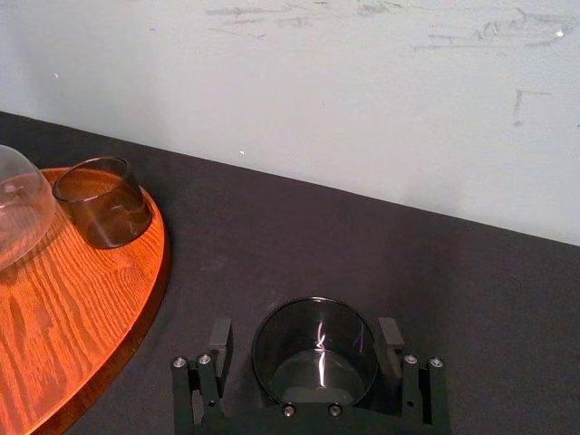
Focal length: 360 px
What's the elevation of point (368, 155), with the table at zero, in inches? ~1.6in
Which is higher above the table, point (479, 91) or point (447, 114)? point (479, 91)
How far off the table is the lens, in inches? ~8.9in
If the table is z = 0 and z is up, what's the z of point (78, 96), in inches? ~2.0in
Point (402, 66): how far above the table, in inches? ~4.9in
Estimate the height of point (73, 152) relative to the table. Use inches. ~0.0in
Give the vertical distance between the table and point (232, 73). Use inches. ~4.1in
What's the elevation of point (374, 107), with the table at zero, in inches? ~3.5in
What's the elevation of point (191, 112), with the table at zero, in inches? ~2.2in
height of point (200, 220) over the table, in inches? ~0.0in
